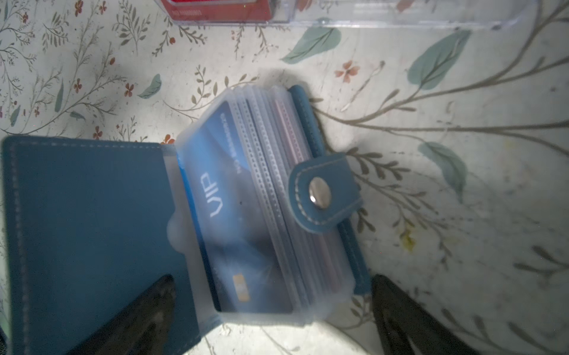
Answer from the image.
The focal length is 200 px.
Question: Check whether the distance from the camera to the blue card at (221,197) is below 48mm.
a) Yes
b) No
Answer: b)

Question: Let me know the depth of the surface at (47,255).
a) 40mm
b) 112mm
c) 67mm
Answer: c)

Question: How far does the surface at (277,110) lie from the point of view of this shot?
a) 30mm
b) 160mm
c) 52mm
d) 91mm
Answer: d)

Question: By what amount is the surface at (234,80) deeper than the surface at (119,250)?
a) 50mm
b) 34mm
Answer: a)

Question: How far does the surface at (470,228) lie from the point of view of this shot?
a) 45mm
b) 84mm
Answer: b)

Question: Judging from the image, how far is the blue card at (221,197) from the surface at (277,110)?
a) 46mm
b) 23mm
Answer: a)

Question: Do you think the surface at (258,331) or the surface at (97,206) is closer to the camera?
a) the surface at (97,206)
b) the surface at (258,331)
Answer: a)

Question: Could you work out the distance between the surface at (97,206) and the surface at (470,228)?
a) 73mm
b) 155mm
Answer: b)

